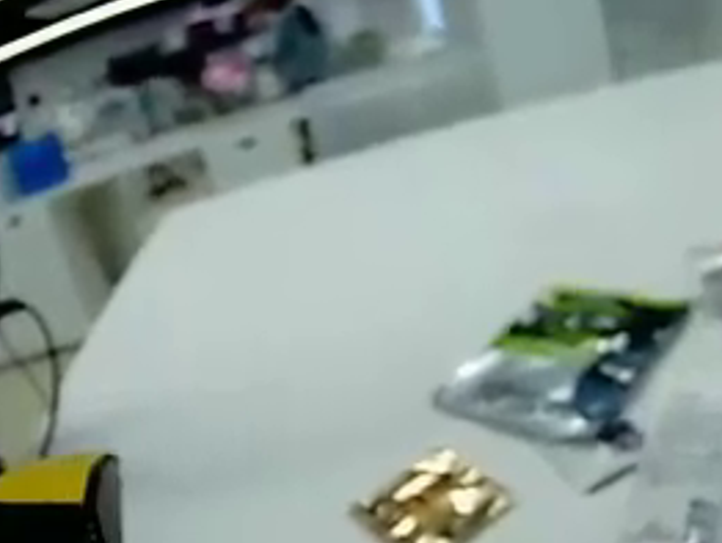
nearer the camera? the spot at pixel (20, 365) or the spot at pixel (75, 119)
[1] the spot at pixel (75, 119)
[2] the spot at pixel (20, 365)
2
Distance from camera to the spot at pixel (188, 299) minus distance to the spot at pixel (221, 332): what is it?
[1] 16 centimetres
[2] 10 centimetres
2
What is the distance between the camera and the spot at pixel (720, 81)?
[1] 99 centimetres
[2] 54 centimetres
1
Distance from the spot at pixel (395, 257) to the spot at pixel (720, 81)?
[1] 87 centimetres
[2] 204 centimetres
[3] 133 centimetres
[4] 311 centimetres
1
